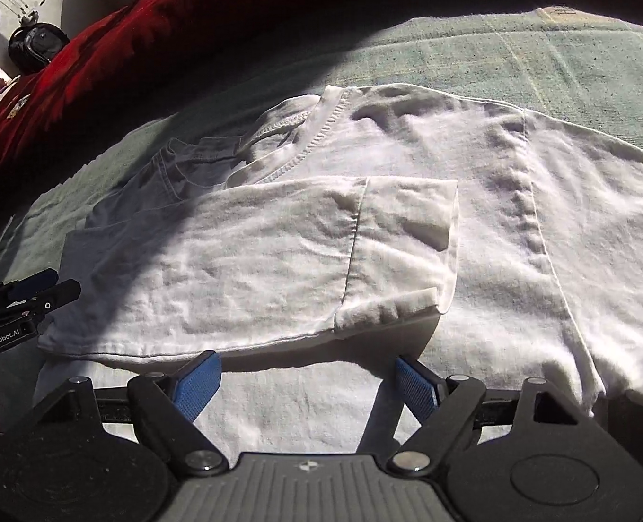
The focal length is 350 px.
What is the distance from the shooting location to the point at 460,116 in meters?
0.203

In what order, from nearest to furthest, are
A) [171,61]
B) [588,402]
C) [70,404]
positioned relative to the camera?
[70,404] → [588,402] → [171,61]

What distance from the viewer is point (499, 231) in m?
0.165

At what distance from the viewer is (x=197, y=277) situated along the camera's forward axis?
0.733 feet

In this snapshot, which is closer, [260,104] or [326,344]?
[326,344]

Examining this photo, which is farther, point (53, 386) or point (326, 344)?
point (53, 386)

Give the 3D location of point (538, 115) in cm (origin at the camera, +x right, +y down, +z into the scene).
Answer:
(13.8, -9.4, 18.0)

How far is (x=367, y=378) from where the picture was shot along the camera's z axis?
6.22 inches

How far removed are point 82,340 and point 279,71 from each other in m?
0.317

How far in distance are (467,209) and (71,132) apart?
0.657 meters

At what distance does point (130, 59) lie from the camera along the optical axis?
39.5cm

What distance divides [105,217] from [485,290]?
1.199ft

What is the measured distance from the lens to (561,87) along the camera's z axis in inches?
7.44

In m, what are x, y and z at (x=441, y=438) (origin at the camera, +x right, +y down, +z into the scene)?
(0.025, 0.037, 0.064)

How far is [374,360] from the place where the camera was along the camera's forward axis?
0.161 m

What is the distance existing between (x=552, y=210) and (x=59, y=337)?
40.5 cm

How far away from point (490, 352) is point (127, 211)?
13.09 inches

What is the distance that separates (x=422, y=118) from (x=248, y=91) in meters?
0.185

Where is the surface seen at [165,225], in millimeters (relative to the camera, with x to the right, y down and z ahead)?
(-126, -30, 266)

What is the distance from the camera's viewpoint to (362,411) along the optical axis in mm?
152

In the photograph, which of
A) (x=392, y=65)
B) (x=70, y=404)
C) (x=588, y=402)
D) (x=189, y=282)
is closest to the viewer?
(x=70, y=404)

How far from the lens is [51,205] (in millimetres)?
477
